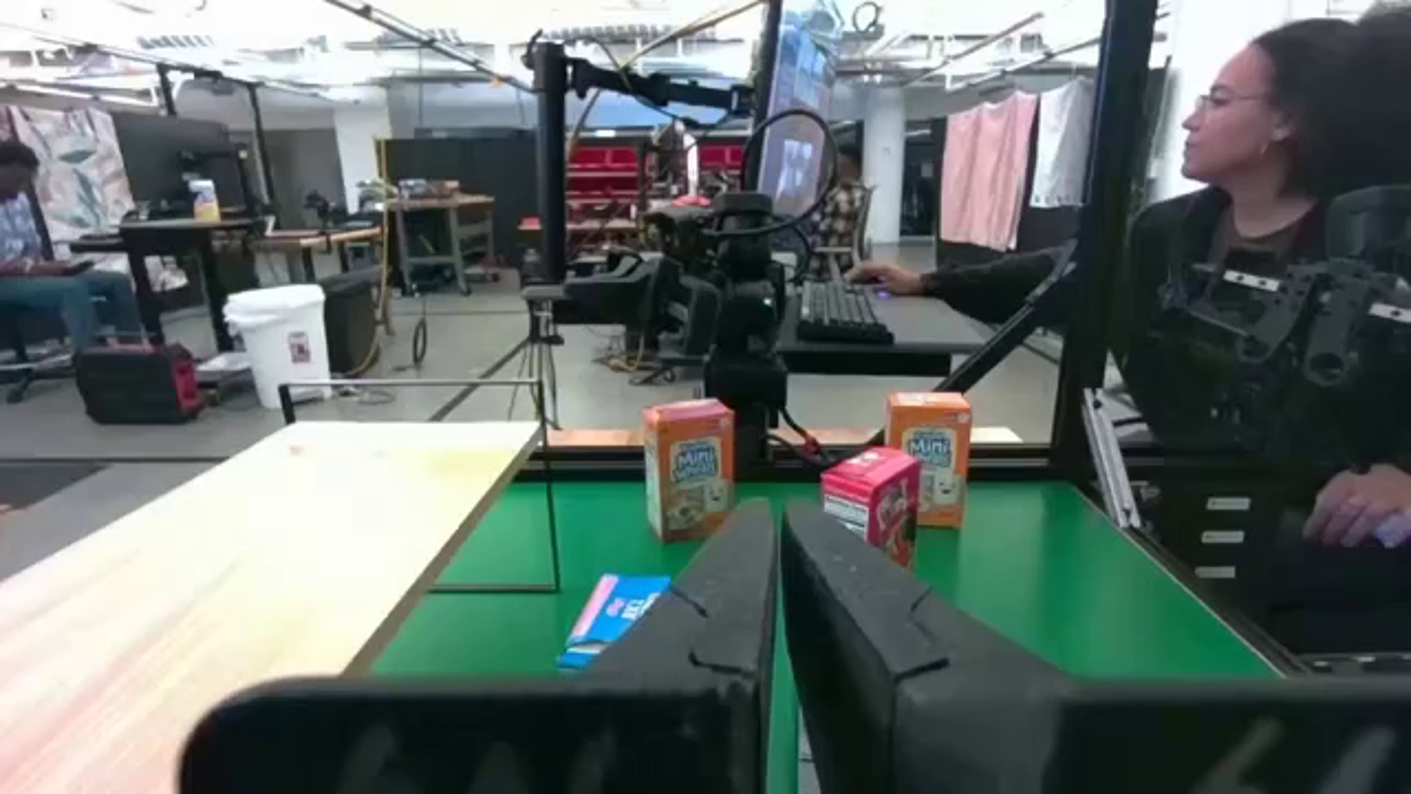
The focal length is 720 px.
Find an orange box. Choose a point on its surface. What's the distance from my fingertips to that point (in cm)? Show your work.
Where the fingertips would meet: pixel (778, 528), depth ~ 11.0 cm
Orange box: pixel (688, 440), depth ~ 63.8 cm
Ahead = object depth - fingertip depth = 63.8 - 11.0 = 52.8 cm
Right of the fingertips ~ -3.0 cm
Down from the fingertips ~ 1.3 cm
Distance = sqrt(ahead**2 + right**2 + down**2) = sqrt(52.8**2 + (-3.0)**2 + 1.3**2) = 52.9 cm
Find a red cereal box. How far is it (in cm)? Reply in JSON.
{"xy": [874, 481], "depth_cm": 49.3}
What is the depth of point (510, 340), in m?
4.524
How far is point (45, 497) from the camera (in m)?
2.766
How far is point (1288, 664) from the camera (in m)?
0.479
